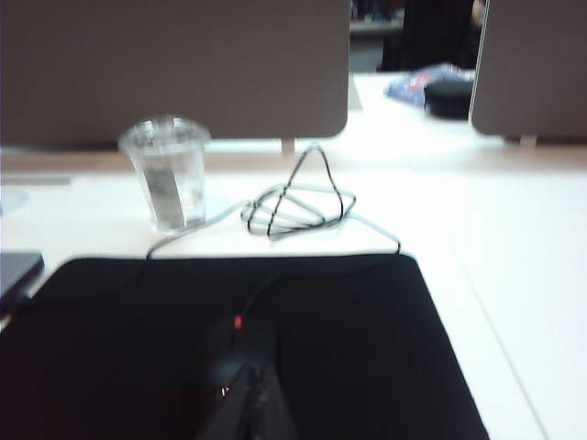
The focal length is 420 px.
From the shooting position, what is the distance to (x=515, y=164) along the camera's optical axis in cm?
63.7

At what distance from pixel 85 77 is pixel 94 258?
15.11 inches

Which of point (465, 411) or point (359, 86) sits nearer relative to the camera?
point (465, 411)

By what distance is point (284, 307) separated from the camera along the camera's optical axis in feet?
1.175

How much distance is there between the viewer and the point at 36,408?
0.277 metres

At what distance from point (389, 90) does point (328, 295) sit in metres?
0.844

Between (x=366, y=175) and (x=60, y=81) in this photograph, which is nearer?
(x=366, y=175)

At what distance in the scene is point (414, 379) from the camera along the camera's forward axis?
28.8cm

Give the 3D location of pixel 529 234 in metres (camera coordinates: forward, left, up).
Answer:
(0.458, -0.252, -0.017)

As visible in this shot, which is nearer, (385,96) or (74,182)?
(74,182)

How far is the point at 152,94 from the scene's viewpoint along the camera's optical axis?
0.684m

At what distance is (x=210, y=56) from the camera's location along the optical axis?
0.648m

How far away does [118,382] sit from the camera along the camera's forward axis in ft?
0.965

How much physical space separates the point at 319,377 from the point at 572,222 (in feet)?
1.201

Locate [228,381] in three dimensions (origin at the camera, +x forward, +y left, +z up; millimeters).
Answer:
(256, 43, -100)

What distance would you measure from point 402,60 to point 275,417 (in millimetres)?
3623

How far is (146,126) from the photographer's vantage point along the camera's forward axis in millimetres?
480
